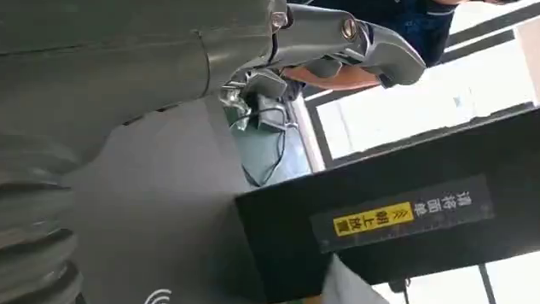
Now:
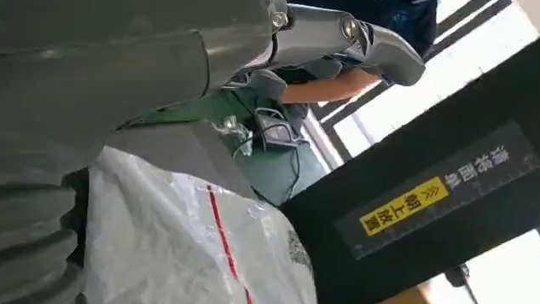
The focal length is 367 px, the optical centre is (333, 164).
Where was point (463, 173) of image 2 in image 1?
[430, 205]
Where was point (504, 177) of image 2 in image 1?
[463, 217]
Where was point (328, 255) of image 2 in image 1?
[297, 243]
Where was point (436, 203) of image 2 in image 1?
[401, 224]
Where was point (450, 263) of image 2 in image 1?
[399, 276]
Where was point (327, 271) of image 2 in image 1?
[292, 256]
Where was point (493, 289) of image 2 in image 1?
[422, 296]
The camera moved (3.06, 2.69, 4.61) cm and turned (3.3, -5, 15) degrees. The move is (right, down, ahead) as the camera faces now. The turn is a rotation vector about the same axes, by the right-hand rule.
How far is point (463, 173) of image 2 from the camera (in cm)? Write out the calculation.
Match in image 1: (430, 205)
Lens distortion: small
Corrected for the turn = (430, 205) rotated by (-3.3, 5, -15) degrees = (476, 196)
Parallax in y = 196 - 173 = 23 px
Pixels from centre = 196 - 164 = 32 px
Depth = (focal length × move down - pixels from centre × move ahead) / parallax = (367 × 2.69 - 32 × 4.61) / 23 = (987.23 - 147.52) / 23 = 839.71 / 23 = 36.5 cm
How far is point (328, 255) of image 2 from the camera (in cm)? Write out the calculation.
Match in image 1: (297, 243)
Lens distortion: small
Corrected for the turn = (297, 243) rotated by (-3.3, 5, -15) degrees = (353, 268)
Parallax in x = 353 - 328 = 25 px
Pixels from centre = 353 - 333 = 20 px
Depth = (focal length × move right - pixels from centre × move ahead) / parallax = (367 × 3.06 - 20 × 4.61) / 25 = (1123.02 - 92.2) / 25 = 1030.82 / 25 = 41.2 cm
